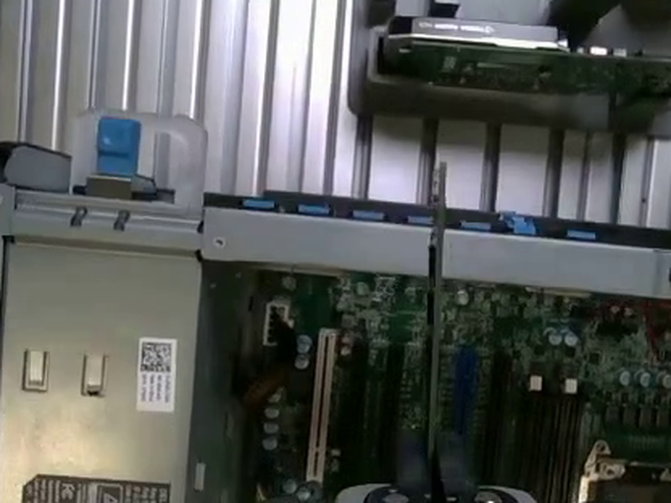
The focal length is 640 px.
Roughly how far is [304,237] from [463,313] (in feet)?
0.595

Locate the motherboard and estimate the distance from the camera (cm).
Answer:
(586,376), 37.1 cm

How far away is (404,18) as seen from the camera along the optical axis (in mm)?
311

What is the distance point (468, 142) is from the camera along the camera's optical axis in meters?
0.387

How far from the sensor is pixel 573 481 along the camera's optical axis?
1.218 ft

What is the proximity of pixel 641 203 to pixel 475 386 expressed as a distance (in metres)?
0.155

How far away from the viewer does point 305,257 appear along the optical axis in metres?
0.218

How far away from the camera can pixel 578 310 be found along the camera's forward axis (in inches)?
14.54

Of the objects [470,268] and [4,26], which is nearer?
[470,268]

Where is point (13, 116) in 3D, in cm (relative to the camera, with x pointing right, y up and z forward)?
(-18.7, 7.9, 38.3)

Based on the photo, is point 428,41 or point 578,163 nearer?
point 428,41

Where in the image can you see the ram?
(436,311)

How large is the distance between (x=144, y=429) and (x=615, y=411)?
0.276 metres

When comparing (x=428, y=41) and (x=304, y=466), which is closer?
(x=428, y=41)

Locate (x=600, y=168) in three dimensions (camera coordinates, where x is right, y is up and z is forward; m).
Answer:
(0.165, 0.052, 0.386)

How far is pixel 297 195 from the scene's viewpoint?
369mm

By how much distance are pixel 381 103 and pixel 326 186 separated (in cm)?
5.9

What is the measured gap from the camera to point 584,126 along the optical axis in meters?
0.382

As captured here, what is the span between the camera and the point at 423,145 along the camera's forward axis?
1.268 feet
